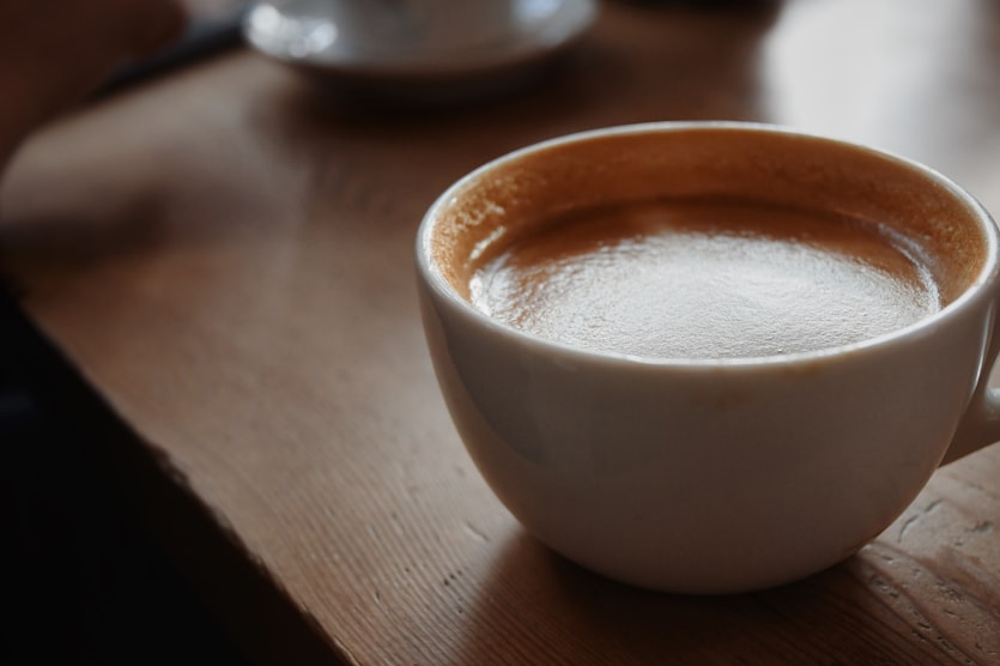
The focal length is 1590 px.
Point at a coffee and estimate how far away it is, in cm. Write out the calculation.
Pixel: (705, 282)
Opposite edges: (468, 282), (935, 285)
Size in pixels = √((935 - 468)² + (285 - 282)²) = 467 px
Real size ≈ 8.6 cm
Depth = focal length × real size / size in pixels = 1590 × 8.6 / 467 = 29.3 cm
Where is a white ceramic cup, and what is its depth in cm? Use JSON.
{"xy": [762, 415], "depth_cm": 23.8}
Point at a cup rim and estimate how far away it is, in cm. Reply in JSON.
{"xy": [703, 364], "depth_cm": 23.5}
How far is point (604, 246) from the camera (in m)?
0.305
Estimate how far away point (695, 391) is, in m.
0.236
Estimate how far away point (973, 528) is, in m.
0.293
